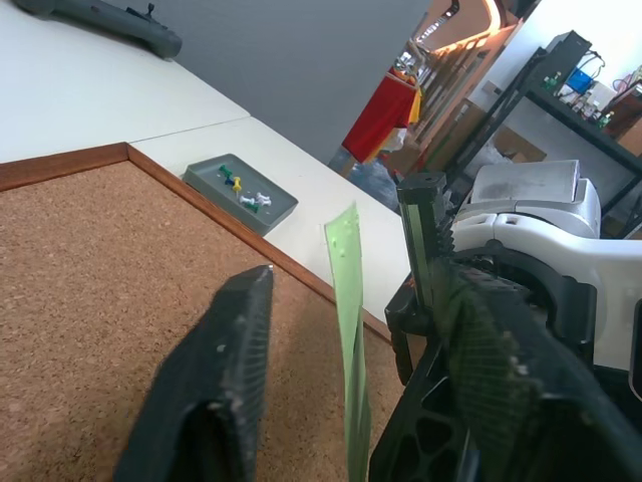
- Going by depth from the camera, is the point at x=584, y=327 the nearer one relative to the point at x=398, y=345? Return a boolean.
- true
- Tell me whether the point at x=502, y=184 is closer to the camera than the point at x=588, y=373. Return a boolean.
- false
- Is the point at x=290, y=300 nearer the camera than the point at x=493, y=197 is? Return a boolean.
- false
- From this vantage point, how far off is the point at x=51, y=259? Roughly is fine. Write numbers in words.
- nineteen centimetres
- Work out how far the point at x=398, y=345 is from the point at x=290, y=300. Roughly is fine. Write numbers in words.
- fourteen centimetres
- What's the length of the vector from the point at x=584, y=327 to the point at x=493, y=197? Roughly is fine. Write numbers in words.
- seven centimetres
- So how far is the point at x=588, y=373 from the point at x=51, y=259? Roughly is fine. Write numbers in words.
- twenty-one centimetres
